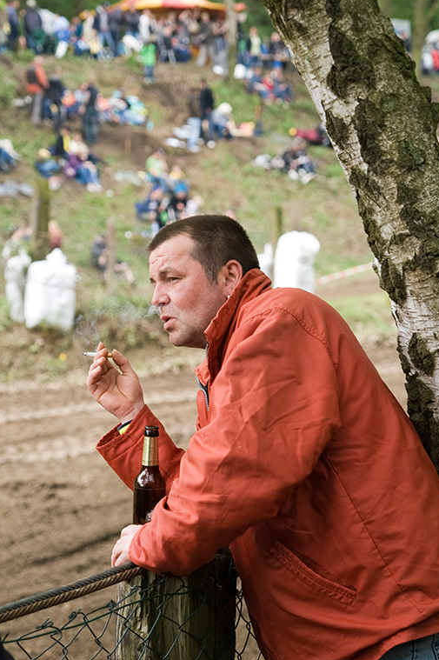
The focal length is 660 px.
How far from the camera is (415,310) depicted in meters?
1.96

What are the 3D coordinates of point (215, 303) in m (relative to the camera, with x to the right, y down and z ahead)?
(-0.01, -0.08, 1.93)

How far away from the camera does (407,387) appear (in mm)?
2089

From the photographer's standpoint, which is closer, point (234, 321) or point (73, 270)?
point (234, 321)

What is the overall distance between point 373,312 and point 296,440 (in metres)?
12.0

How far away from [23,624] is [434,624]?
3.50 m

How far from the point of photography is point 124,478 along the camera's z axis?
2126mm

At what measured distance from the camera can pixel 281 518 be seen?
5.24 ft

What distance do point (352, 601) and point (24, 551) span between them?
4.17 m

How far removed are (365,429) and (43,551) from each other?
13.8 ft

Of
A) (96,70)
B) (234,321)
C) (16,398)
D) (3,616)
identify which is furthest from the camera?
(96,70)

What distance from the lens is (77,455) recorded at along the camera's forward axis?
24.0ft

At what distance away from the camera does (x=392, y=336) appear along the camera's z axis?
12104mm

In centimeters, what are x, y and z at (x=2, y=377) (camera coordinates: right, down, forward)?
(-327, 72, 988)

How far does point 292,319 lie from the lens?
151 cm

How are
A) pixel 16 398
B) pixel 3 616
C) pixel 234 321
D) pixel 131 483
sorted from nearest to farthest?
pixel 3 616, pixel 234 321, pixel 131 483, pixel 16 398

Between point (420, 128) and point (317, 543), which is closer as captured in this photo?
point (317, 543)

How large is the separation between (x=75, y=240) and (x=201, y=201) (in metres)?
4.56

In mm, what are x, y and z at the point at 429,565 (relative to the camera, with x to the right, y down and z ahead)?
(489, 550, 1519)

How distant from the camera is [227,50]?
2532cm

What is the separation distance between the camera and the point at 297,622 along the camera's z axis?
5.21 ft

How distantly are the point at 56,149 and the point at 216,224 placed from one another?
16884 millimetres

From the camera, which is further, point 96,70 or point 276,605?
point 96,70
